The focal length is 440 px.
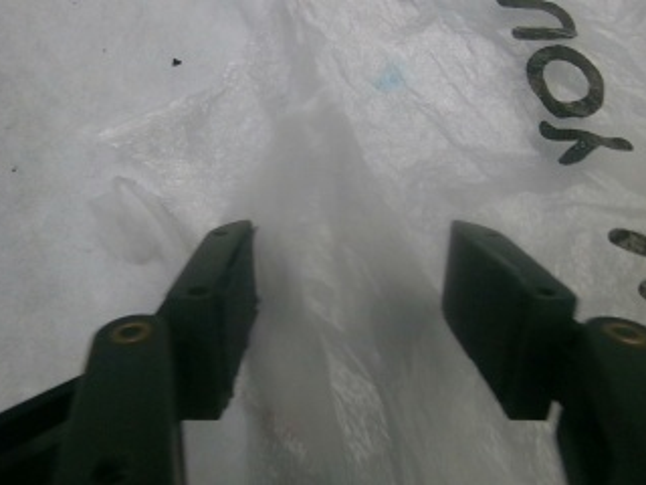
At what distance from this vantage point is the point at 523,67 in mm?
140

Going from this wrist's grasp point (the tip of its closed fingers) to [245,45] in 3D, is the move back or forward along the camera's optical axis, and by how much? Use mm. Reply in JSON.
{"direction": "forward", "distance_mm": 26}

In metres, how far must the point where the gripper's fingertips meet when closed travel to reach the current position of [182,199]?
0.049

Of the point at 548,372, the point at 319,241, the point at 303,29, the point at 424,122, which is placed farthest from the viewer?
the point at 303,29

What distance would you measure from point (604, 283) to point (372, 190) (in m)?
0.062

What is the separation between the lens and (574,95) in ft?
0.456

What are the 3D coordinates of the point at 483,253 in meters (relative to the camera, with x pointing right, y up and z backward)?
(0.031, -0.002, -0.086)

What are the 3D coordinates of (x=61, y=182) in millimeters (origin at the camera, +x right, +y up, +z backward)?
(-69, 16, -114)

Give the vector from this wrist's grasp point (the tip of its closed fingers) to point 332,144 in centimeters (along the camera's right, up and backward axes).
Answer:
(-0.5, 3.2, 0.0)

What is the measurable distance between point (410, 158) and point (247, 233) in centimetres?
4.9

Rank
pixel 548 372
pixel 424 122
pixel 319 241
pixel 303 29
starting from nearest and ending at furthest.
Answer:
1. pixel 548 372
2. pixel 319 241
3. pixel 424 122
4. pixel 303 29

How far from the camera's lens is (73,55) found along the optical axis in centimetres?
12.8

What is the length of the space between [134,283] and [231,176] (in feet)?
0.125

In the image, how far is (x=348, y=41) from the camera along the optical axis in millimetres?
140

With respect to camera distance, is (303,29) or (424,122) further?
(303,29)

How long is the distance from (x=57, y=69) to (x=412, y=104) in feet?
0.340

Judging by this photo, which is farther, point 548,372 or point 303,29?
point 303,29

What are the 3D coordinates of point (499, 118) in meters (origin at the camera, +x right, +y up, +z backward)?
(0.051, 0.036, -0.128)

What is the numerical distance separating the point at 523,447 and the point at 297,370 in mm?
50

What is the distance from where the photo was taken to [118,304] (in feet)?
0.346

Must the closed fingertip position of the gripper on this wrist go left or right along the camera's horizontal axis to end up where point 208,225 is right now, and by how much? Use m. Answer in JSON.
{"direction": "left", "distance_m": 0.037}

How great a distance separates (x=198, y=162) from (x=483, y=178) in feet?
0.254

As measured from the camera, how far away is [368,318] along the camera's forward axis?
9.6 centimetres

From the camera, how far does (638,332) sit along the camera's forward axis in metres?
0.068

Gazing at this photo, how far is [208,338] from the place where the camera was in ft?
0.232

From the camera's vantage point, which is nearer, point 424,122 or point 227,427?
point 227,427

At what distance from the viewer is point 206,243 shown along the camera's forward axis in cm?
8.9
